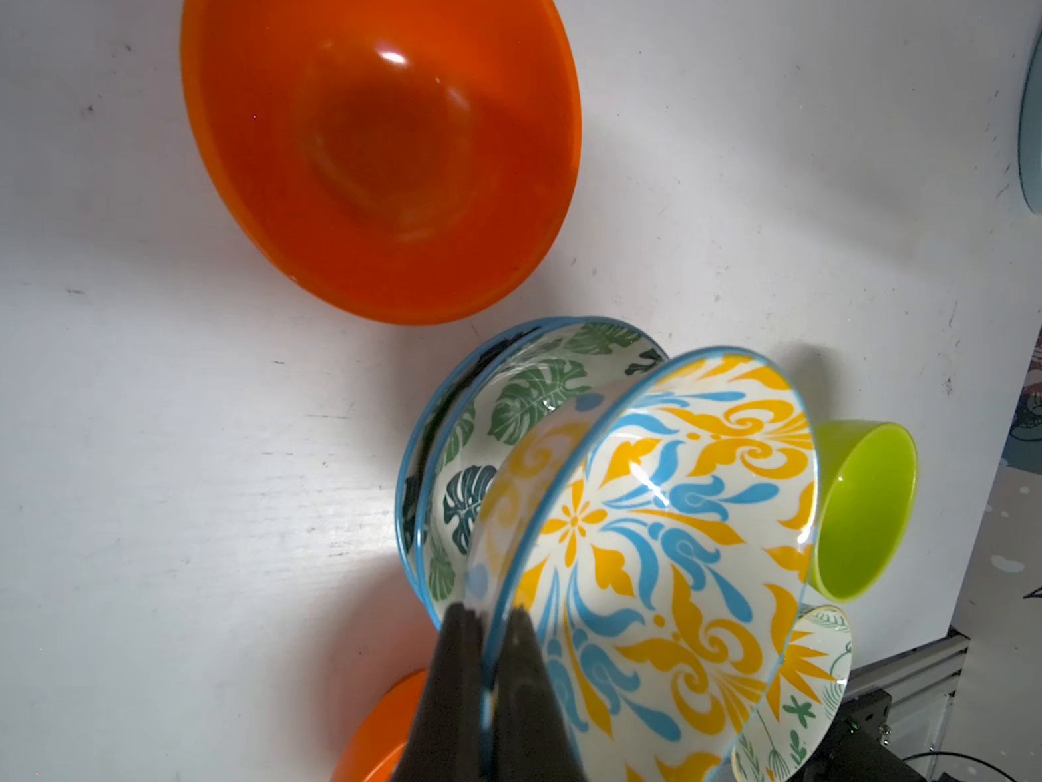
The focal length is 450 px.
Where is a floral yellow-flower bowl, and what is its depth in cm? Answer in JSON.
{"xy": [643, 530], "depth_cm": 15.8}
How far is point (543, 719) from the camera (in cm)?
6.6
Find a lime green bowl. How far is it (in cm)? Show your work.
Position in the image: (869, 467)
Edges: (862, 594), (866, 420)
Apparent size = √((866 - 862)² + (594 - 420)²) = 174 px
Real size ≈ 11.6 cm
Distance = focal length · real size / apparent size = 450 · 11.6 / 174 = 30.0 cm
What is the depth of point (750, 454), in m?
0.14
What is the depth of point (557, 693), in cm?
14.2
